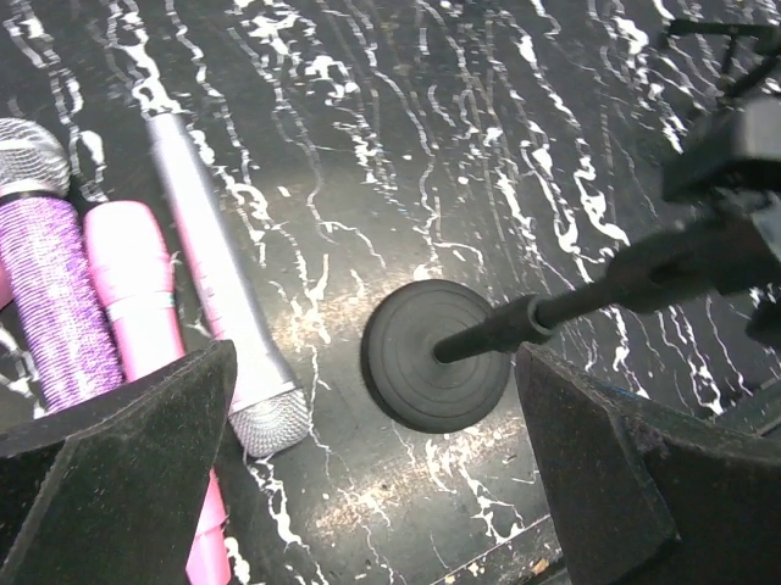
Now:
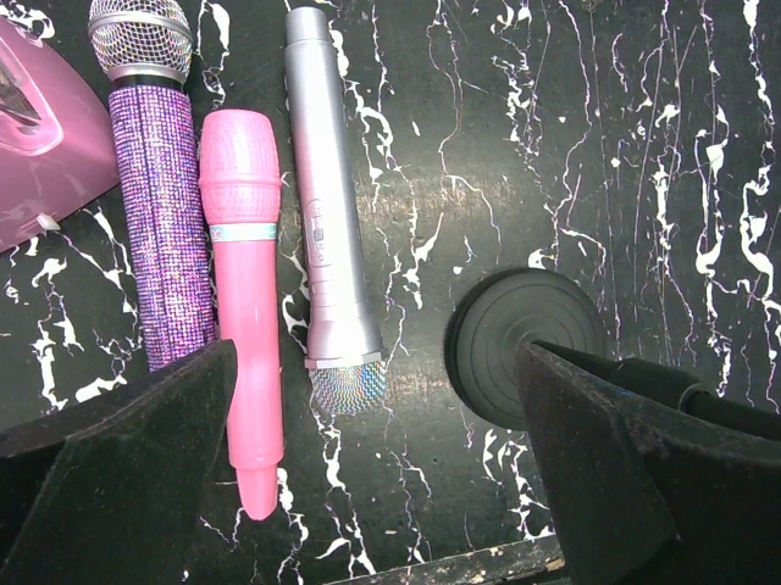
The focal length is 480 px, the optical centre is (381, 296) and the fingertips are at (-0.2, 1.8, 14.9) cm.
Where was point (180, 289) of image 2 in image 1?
[85, 371]
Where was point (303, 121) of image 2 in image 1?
[176, 200]
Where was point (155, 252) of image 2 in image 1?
[55, 341]
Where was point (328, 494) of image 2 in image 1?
[285, 552]
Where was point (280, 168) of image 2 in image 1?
[167, 246]
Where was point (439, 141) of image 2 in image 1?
[308, 197]
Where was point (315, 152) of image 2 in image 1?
[193, 224]
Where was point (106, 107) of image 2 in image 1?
out of view
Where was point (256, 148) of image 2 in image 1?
[137, 229]
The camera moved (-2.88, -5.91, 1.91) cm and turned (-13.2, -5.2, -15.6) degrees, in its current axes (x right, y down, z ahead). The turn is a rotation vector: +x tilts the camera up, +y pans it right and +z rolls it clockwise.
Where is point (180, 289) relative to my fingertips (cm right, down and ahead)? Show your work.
Match in image 1: (85, 371)
Lens distortion: small
Corrected for the turn = (85, 371) rotated by (13.2, 5.2, 15.6) degrees = (145, 187)
Disparity in y = 187 − 289 = -102 px
Pixels from centre = 187 − 296 = -109 px
Depth = (focal length × move down − pixels from centre × move ahead) ÷ disparity = (480 × (-5.91) − (-109) × 1.91) ÷ (-102) = (-2836.8 − (-208.19)) ÷ (-102) = -2628.61 ÷ (-102) = 25.8 cm
Right of the camera = (x − centre x) × depth ÷ focal length = (180 − 381) × 25.8 ÷ 480 = -10.8 cm
Down from the camera = (y − centre y) × depth ÷ focal length = (289 − 296) × 25.8 ÷ 480 = -0.4 cm
From the fingertips = (right, down, depth) − fingertips = (-10.8, -0.4, 25.8) − (-0.2, 1.8, 14.9) = (-10.6, -2.2, 10.9) cm
Between the fingers? no
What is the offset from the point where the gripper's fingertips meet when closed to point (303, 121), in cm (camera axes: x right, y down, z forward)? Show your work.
Match in image 1: (176, 200)
Lens distortion: small
Corrected for the turn = (176, 200) rotated by (13.2, 5.2, 15.6) degrees = (260, 33)
Disparity in y = 33 − 121 = -88 px
Pixels from centre = 33 − 296 = -263 px
Depth = (focal length × move down − pixels from centre × move ahead) ÷ disparity = (480 × (-5.91) − (-263) × 1.91) ÷ (-88) = (-2836.8 − (-502.33)) ÷ (-88) = -2334.47 ÷ (-88) = 26.5 cm
Right of the camera = (x − centre x) × depth ÷ focal length = (303 − 381) × 26.5 ÷ 480 = -4.3 cm
Down from the camera = (y − centre y) × depth ÷ focal length = (121 − 296) × 26.5 ÷ 480 = -9.7 cm
From the fingertips = (right, down, depth) − fingertips = (-4.3, -9.7, 26.5) − (-0.2, 1.8, 14.9) = (-4.1, -11.5, 11.6) cm
Between the fingers? no
